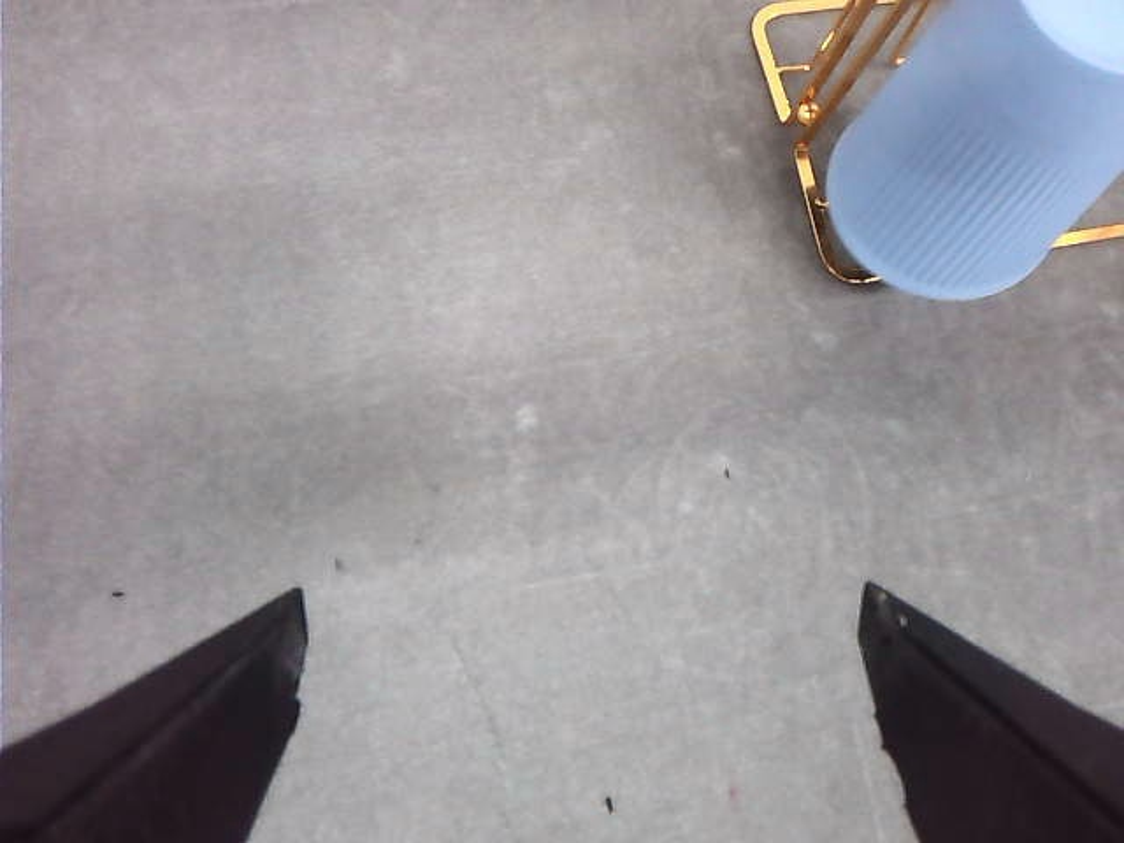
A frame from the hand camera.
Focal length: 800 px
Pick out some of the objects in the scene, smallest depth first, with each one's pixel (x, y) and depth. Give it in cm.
- light blue cup: [1003, 125]; 21.3 cm
- gold wire rack: [805, 95]; 32.5 cm

